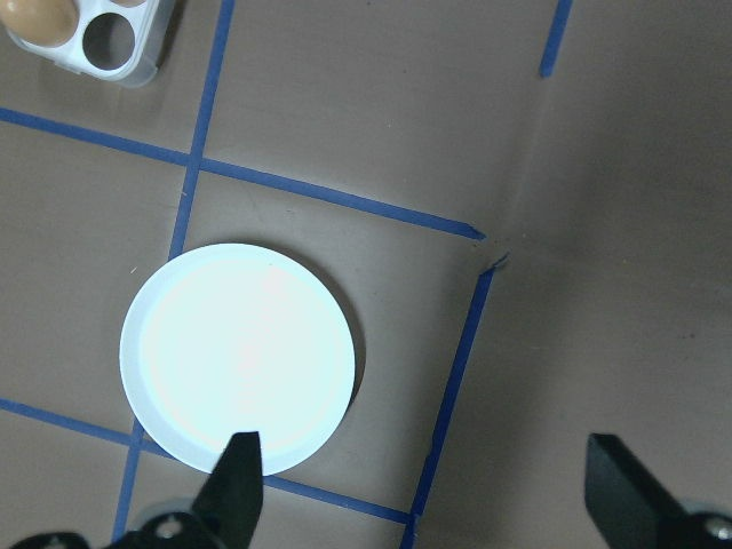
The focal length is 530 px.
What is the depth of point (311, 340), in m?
0.410
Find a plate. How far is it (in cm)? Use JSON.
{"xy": [237, 343], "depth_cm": 41.6}
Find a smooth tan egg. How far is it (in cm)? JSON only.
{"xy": [47, 23], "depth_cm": 35.4}
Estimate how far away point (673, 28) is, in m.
0.366
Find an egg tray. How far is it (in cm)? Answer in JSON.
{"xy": [116, 45], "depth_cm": 39.4}
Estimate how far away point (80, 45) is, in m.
0.370
